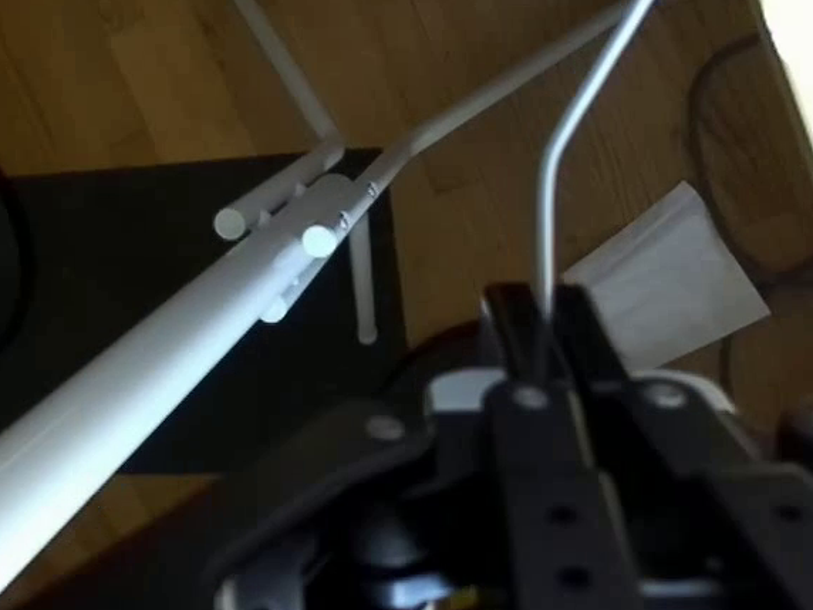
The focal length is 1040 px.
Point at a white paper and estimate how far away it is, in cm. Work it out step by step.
Location: (667, 283)
Edge pixels: (624, 227), (706, 344)
Size in the image = sqrt((706 - 624)^2 + (344 - 227)^2) = 143 px
Real size: about 15.8 cm
Depth = focal length * real size / size in the image = 1040 * 15.8 / 143 = 114.9 cm
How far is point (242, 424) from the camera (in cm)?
126.4
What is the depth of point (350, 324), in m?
1.194
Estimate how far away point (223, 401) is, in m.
1.260
